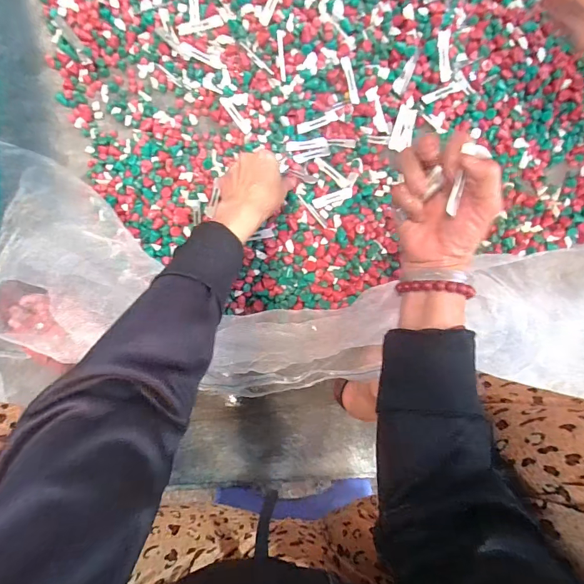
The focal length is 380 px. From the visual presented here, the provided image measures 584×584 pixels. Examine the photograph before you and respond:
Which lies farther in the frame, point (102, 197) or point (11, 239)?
point (102, 197)

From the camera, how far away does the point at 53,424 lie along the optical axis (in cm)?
20.4

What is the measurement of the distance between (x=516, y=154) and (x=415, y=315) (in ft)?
1.17

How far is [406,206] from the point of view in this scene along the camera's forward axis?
12.97 inches

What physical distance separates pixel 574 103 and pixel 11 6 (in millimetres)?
775

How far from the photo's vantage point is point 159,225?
0.51 metres

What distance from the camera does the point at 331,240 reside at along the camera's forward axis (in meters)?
0.50

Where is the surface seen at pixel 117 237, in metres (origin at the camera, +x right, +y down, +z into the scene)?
(-0.242, -0.076, 0.522)

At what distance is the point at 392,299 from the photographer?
15.66 inches

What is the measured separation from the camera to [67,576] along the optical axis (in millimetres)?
154

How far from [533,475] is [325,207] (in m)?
0.37

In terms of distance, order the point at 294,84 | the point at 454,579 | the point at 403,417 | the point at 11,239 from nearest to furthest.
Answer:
1. the point at 454,579
2. the point at 403,417
3. the point at 11,239
4. the point at 294,84

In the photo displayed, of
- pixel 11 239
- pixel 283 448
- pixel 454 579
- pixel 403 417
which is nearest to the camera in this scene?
pixel 454 579

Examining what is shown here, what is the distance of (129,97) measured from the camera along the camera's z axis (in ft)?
1.69

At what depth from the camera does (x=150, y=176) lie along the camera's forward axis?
505mm

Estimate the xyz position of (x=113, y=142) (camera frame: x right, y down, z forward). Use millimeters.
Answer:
(-243, -204, 514)

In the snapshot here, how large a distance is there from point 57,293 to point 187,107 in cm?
30.4

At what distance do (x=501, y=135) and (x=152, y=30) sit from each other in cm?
49.4

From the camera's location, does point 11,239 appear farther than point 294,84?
No

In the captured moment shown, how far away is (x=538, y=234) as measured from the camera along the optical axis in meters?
0.54

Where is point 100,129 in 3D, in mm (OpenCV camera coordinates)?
(-260, -222, 514)

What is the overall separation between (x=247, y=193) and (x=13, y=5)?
1.469 feet
